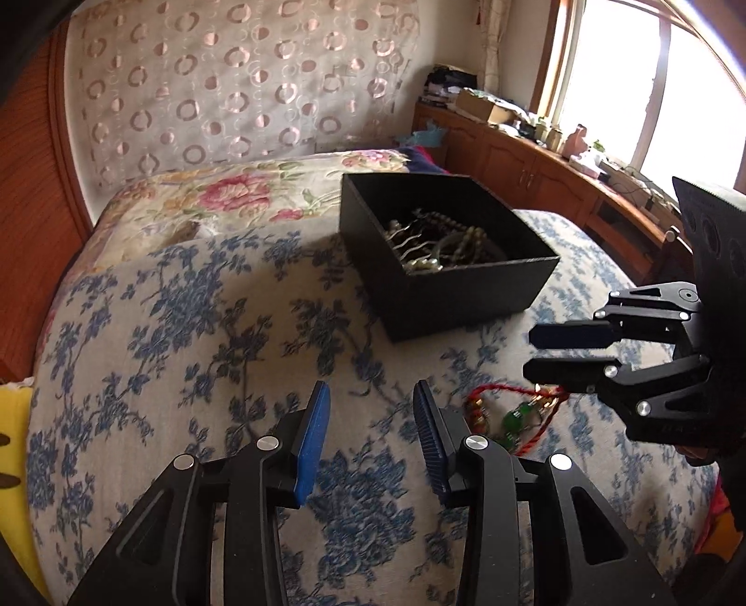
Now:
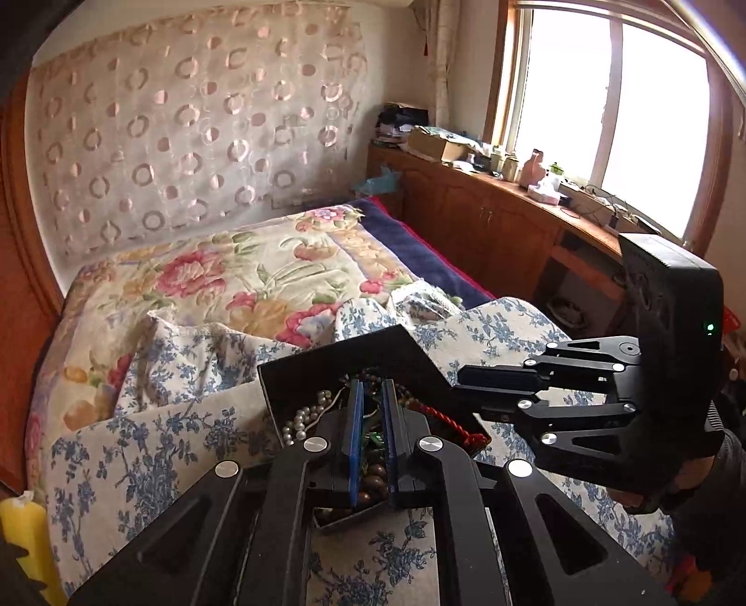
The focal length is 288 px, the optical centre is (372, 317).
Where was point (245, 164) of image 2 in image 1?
[292, 107]
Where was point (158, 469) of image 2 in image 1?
[201, 280]
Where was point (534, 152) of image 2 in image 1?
[578, 126]
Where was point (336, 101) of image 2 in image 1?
[387, 56]
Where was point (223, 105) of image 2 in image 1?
[274, 49]
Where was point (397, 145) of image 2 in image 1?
[444, 104]
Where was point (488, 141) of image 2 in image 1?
[534, 111]
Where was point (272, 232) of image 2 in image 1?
[318, 164]
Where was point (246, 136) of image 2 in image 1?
[295, 80]
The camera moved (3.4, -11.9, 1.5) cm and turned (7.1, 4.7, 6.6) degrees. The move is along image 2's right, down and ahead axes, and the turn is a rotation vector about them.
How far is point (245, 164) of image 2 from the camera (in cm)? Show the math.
Same point in image 1: (292, 107)
Lens distortion: too large to triangulate
Estimated depth ≈ 154.3 cm
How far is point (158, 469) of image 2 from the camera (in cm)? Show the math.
Same point in image 1: (201, 280)
Lens distortion: too large to triangulate
Estimated depth ≈ 16.8 cm
